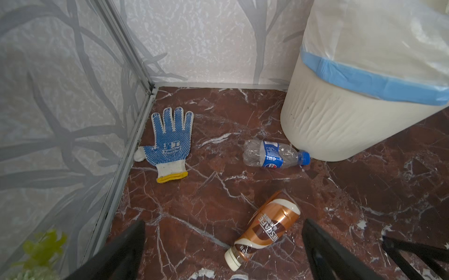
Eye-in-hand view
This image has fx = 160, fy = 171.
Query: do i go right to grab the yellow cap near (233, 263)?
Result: yes
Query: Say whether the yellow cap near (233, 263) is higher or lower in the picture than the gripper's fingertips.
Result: lower
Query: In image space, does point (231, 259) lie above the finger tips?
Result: no
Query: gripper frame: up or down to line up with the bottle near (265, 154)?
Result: down
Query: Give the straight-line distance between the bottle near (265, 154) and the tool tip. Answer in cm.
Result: 28.2 centimetres
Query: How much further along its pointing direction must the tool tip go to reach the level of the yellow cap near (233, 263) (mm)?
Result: 100 millimetres
